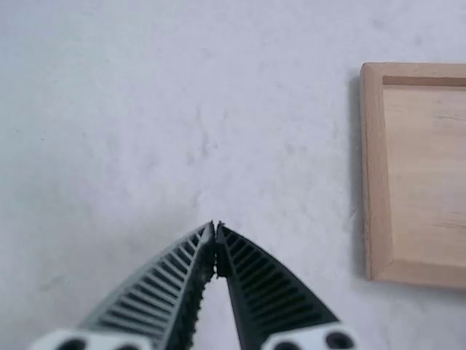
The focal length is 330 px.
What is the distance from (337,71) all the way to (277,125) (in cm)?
5.1

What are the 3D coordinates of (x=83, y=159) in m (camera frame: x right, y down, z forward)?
(-0.082, -0.007, 0.192)

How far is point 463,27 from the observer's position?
0.691ft

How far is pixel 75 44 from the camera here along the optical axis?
0.22 metres

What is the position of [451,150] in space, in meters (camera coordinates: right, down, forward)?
(0.123, -0.011, 0.182)

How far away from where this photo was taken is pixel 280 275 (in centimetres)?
10.3

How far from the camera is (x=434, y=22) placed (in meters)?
0.21

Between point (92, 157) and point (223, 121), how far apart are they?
3.11 inches

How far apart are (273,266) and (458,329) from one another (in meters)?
0.12

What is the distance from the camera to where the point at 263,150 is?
190mm

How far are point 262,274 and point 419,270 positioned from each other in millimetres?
98

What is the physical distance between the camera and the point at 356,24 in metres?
0.21

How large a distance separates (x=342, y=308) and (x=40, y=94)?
211 millimetres

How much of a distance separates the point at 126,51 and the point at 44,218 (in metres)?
0.11

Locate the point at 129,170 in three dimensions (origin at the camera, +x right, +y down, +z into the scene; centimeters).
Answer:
(-5.5, 0.0, 19.0)

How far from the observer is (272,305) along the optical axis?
0.09 m

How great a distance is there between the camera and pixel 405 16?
0.21 m

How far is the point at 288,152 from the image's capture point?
0.621 ft
